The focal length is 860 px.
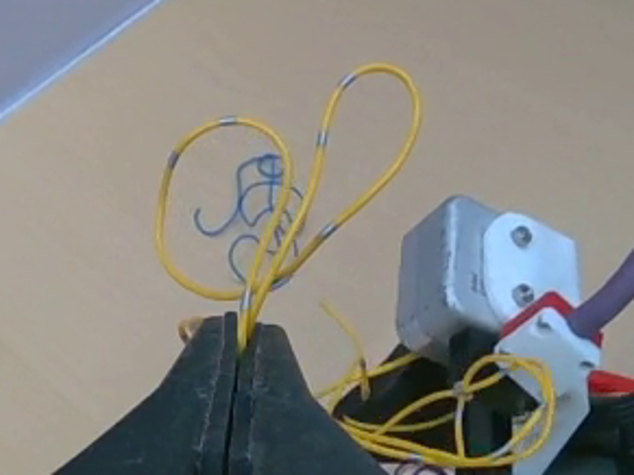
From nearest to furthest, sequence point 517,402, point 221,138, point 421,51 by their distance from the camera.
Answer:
1. point 517,402
2. point 221,138
3. point 421,51

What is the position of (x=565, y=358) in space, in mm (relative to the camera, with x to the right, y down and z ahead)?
(64, 31, 222)

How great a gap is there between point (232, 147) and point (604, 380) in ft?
1.06

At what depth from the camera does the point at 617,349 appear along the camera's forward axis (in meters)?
0.54

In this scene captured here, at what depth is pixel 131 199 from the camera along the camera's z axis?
2.013 feet

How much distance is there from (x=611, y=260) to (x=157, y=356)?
307mm

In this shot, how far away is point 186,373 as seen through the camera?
113 millimetres

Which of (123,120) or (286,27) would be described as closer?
(123,120)

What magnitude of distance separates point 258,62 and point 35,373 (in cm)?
31.0

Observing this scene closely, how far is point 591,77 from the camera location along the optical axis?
0.68 m

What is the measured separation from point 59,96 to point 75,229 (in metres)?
0.14

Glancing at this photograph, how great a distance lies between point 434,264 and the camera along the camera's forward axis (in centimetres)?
23.4

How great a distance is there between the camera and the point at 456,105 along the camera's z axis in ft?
2.18

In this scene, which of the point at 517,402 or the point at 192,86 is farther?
the point at 192,86

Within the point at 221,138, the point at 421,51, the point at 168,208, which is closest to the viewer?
the point at 168,208

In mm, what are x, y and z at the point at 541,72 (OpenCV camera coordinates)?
(177, -130, 685)

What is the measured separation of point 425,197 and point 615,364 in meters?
0.17

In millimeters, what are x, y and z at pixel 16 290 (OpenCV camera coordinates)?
(-204, 36, 568)

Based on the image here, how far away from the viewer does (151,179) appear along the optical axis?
62.3 cm

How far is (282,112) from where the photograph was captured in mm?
662

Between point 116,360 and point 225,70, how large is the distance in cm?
26.7

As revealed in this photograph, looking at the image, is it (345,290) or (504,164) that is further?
(504,164)

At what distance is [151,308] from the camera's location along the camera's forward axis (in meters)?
0.56
